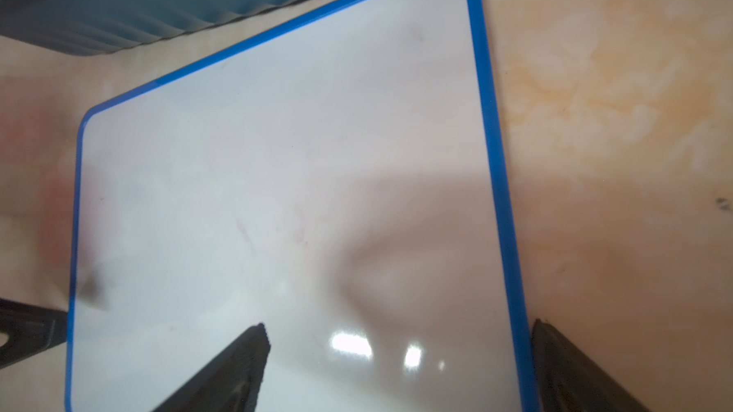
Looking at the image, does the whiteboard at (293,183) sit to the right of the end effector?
nope
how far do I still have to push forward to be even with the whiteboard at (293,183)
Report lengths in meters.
Still 0.062 m.
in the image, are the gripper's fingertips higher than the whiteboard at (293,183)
Nope.
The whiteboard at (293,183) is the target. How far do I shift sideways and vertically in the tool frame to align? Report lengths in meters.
Shift 0.050 m to the left and 0.029 m up.
